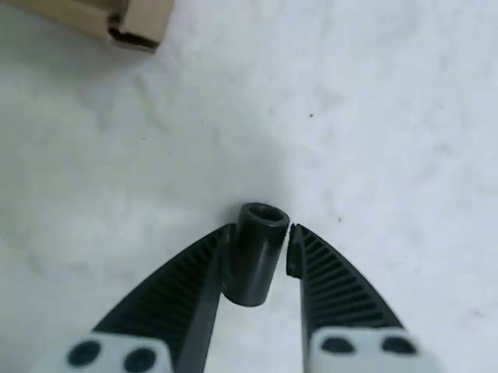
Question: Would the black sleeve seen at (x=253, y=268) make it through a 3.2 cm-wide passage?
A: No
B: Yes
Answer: B

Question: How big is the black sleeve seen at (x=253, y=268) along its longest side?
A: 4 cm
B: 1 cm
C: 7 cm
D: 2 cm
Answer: A

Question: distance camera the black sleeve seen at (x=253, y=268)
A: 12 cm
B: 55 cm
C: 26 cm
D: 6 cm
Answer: A

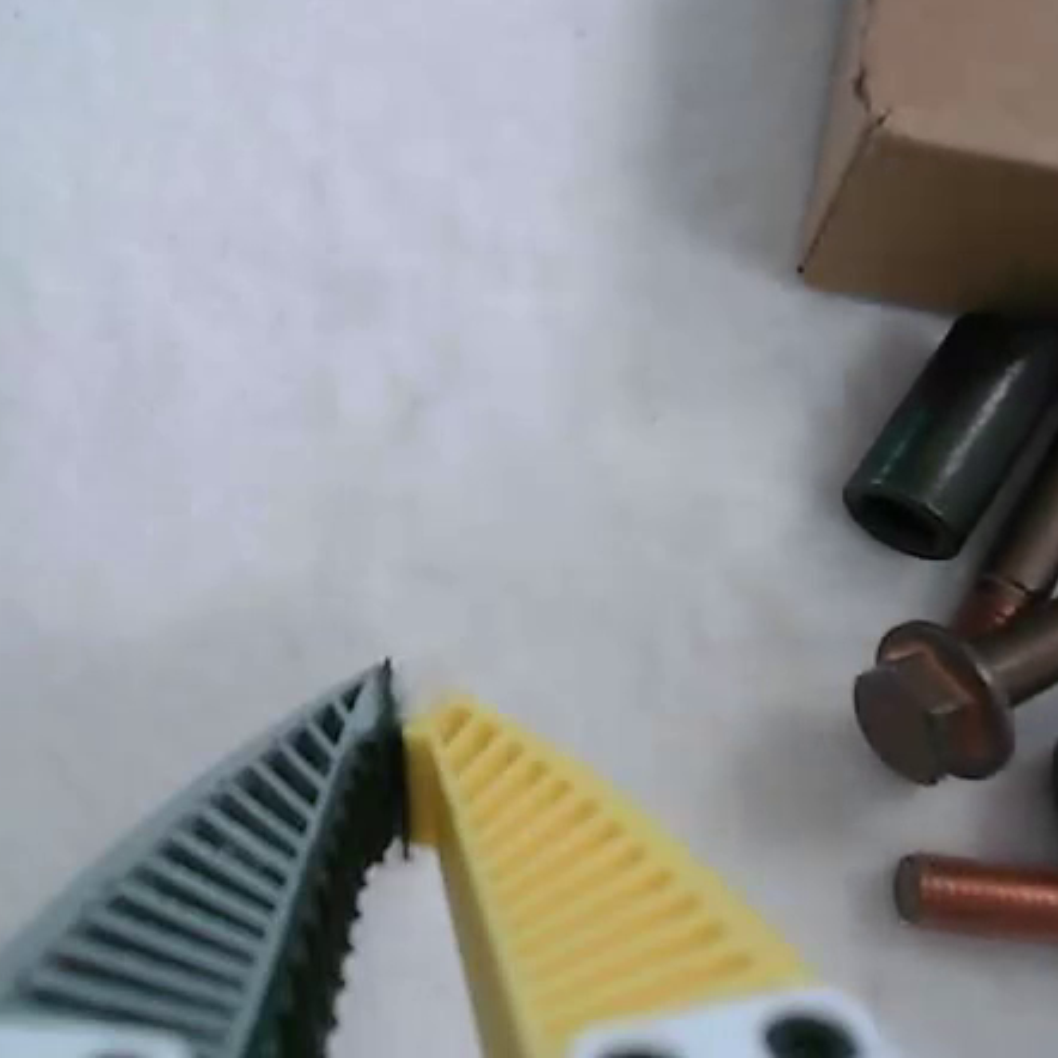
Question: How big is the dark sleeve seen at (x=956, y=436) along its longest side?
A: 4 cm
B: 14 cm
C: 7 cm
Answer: A

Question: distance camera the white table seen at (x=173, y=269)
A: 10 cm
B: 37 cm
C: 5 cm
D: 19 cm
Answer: D

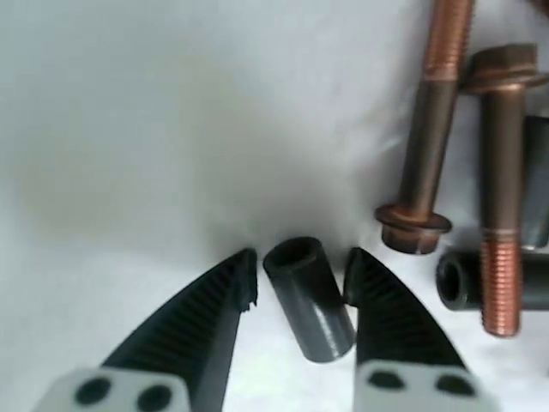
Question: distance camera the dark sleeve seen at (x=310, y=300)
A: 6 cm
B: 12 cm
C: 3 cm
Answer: B

